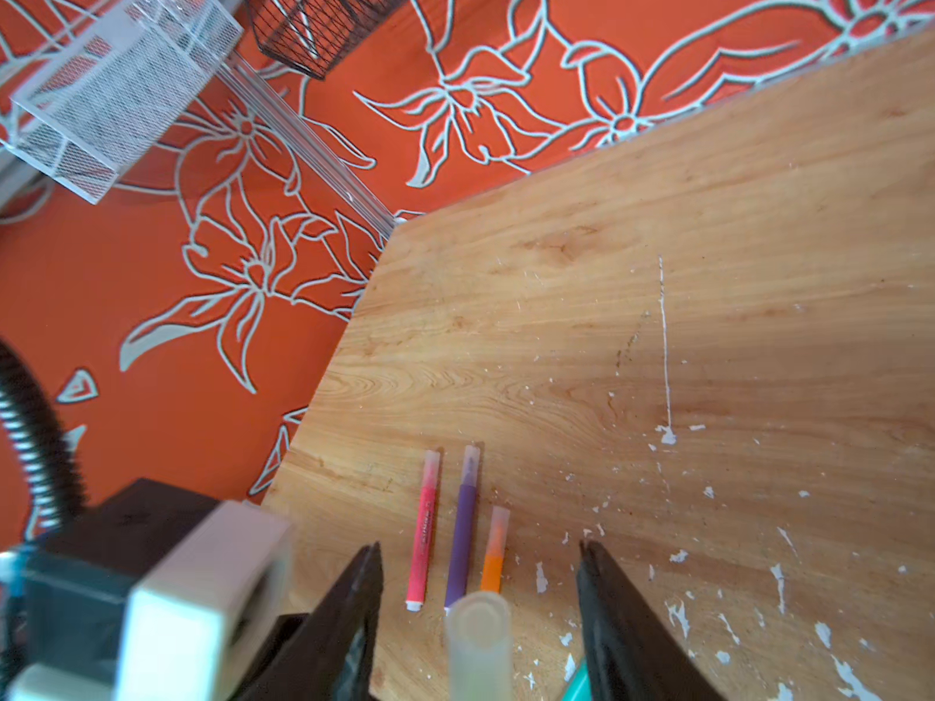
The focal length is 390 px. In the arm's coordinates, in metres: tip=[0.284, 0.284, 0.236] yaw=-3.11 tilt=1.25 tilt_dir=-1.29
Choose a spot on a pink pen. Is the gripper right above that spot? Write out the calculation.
Pink pen: pixel (426, 519)
Spot straight below the gripper: (709, 649)
Error right in the picture ≈ -0.219 m
Error up in the picture ≈ 0.103 m
Picture right, in the arm's axes = (cos(yaw), sin(yaw)) = (cos(-3.11), sin(-3.11)) = (-1.000, -0.032)
Picture up, in the arm's axes = (-sin(yaw), cos(yaw)) = (0.032, -1.000)
Move = error right · picture right + error up · picture up = -0.219 · (-1.000, -0.032) + 0.103 · (0.032, -1.000) = (0.222, -0.096) m
New position = tip + move = (0.284, 0.284) + (0.222, -0.096) = (0.506, 0.188) m
Length of the move = √(0.222² + (-0.096)²) = 0.242 m
Lined up (within 0.02 m)? 0.242 ≥ 0.02, so no
